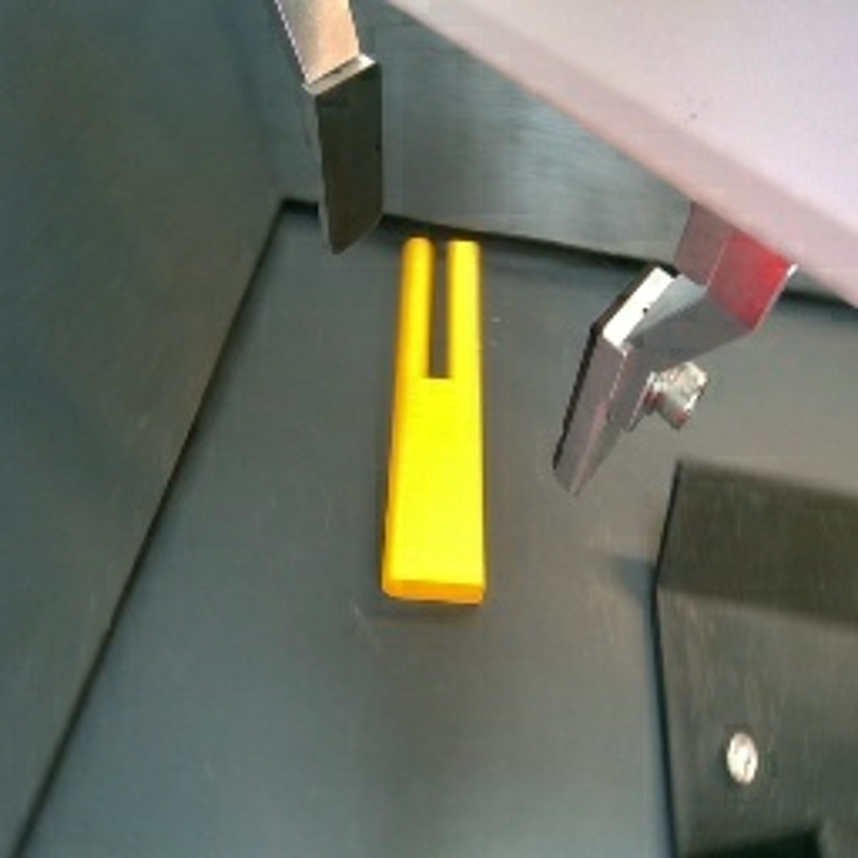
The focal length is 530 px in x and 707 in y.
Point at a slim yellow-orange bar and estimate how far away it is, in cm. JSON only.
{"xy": [434, 527], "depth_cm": 20.8}
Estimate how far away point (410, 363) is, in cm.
24.6
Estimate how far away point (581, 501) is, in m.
0.234
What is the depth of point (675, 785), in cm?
17.8
